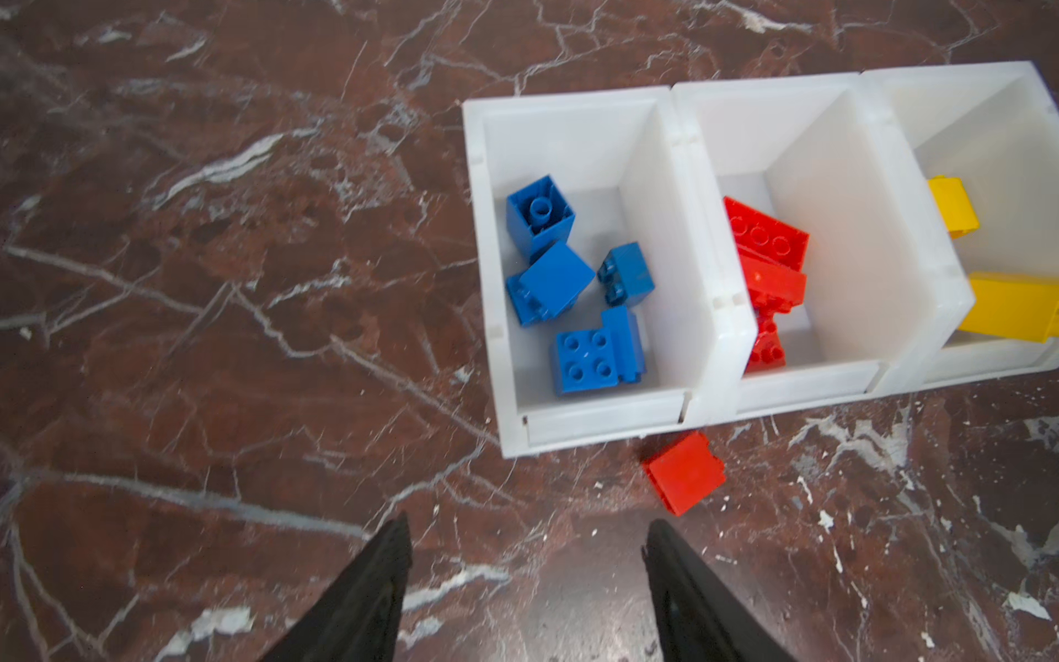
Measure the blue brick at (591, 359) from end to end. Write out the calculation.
Physical size ≈ 3.6 cm
Endpoints: (552, 365), (614, 356)
Size in the image = √((614 - 552)² + (365 - 356)²) = 63 px
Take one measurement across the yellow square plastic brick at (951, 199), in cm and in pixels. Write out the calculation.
Physical size ≈ 4.2 cm
Endpoints: (942, 176), (966, 233)
Size in the image = √((966 - 942)² + (233 - 176)²) = 62 px
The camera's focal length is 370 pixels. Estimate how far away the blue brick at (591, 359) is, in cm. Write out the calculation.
Distance = focal length · physical size / size in the image = 370 · 3.6 / 63 = 21.1 cm
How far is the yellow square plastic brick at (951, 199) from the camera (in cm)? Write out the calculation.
Distance = focal length · physical size / size in the image = 370 · 4.2 / 62 = 25.1 cm
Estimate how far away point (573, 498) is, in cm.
23.5
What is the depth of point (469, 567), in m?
0.222
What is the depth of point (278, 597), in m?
0.213
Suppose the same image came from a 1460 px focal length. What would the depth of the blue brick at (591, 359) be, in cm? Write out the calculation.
Distance = focal length · physical size / size in the image = 1460 · 3.6 / 63 = 83.4 cm
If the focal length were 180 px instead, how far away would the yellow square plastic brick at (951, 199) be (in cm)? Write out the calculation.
Distance = focal length · physical size / size in the image = 180 · 4.2 / 62 = 12.2 cm
